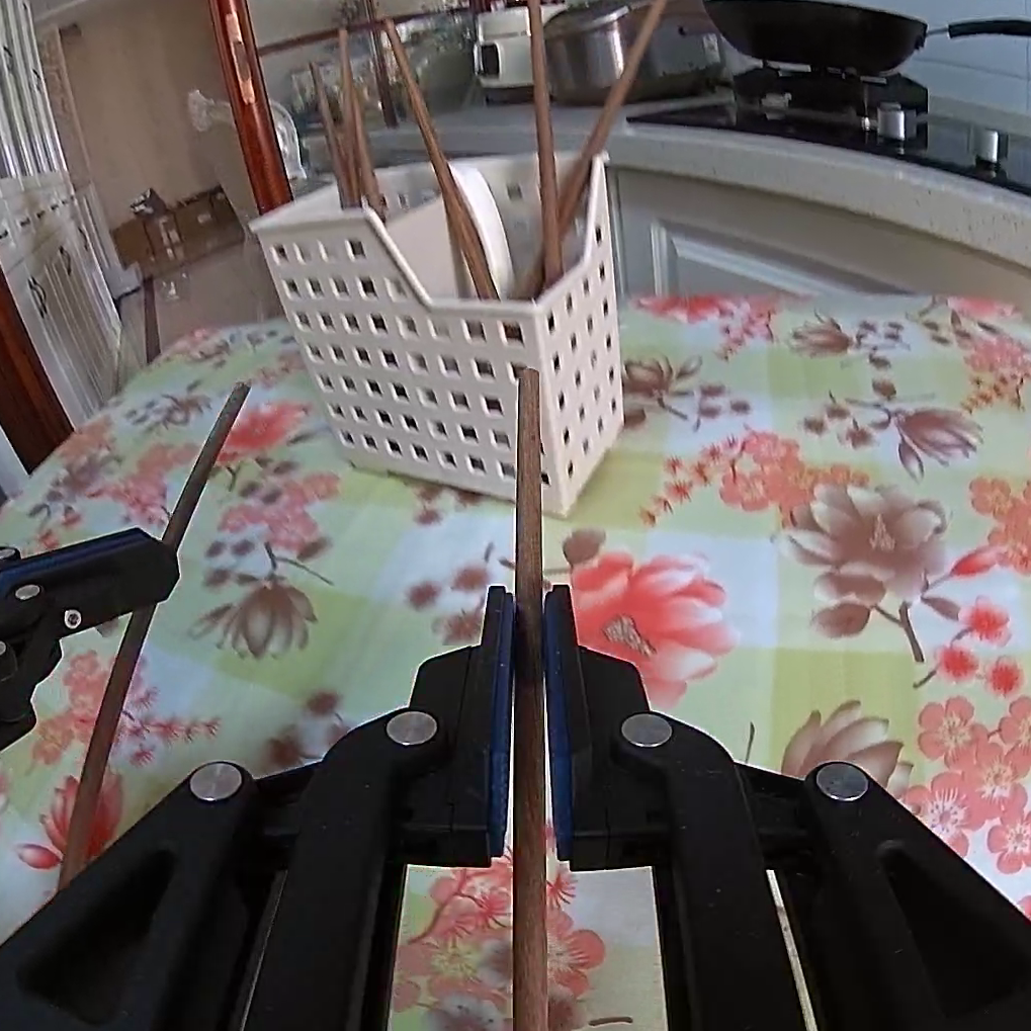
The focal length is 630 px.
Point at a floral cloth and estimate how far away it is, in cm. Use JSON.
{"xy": [868, 534], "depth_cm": 24.8}
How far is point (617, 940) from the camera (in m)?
0.140
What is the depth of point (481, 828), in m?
0.067
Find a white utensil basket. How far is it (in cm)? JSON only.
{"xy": [413, 365], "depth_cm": 27.1}
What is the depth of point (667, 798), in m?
0.068
